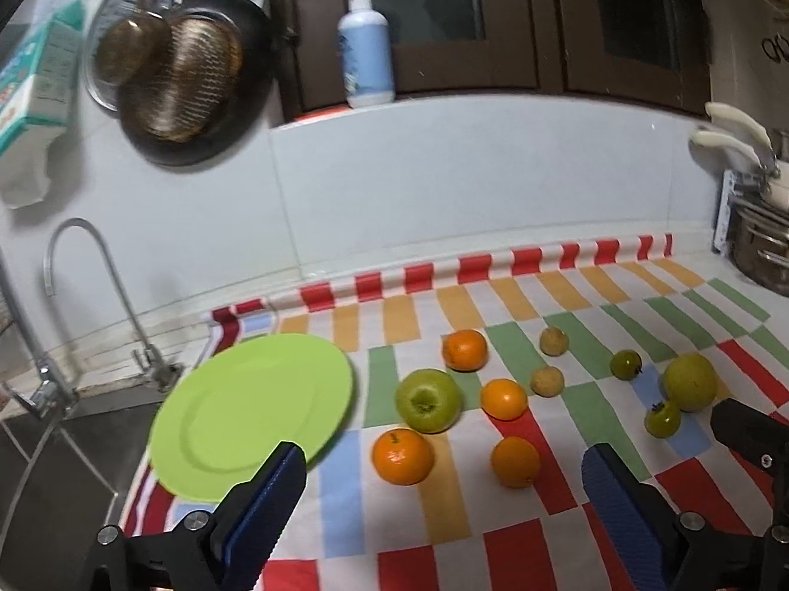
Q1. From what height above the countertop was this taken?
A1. 21.6 cm.

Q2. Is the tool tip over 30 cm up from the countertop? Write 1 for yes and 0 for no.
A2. 0.

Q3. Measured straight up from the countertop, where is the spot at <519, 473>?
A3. 1.8 cm.

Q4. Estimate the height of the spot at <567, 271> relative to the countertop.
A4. 0.0 cm.

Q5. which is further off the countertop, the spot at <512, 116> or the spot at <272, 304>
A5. The spot at <512, 116>.

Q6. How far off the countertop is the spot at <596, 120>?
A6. 21.7 cm.

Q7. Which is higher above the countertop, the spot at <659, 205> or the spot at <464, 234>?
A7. The spot at <659, 205>.

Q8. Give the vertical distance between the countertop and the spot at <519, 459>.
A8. 2.4 cm.

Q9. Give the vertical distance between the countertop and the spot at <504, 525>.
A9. 0.0 cm.

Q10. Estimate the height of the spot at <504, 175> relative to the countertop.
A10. 13.8 cm.

